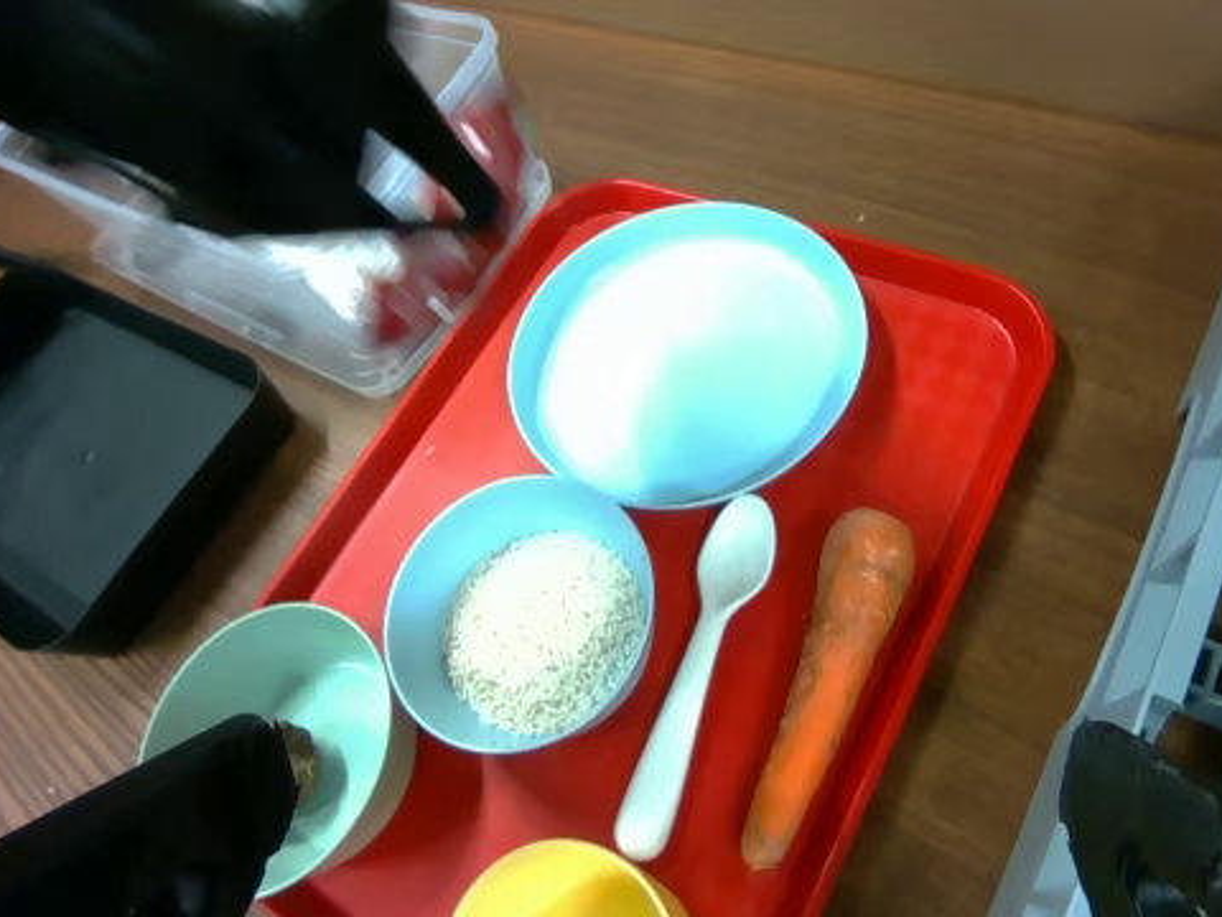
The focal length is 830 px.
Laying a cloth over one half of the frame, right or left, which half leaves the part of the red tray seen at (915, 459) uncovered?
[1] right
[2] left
2

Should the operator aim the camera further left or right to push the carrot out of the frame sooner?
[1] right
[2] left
2

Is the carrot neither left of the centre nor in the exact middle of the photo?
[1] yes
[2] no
1

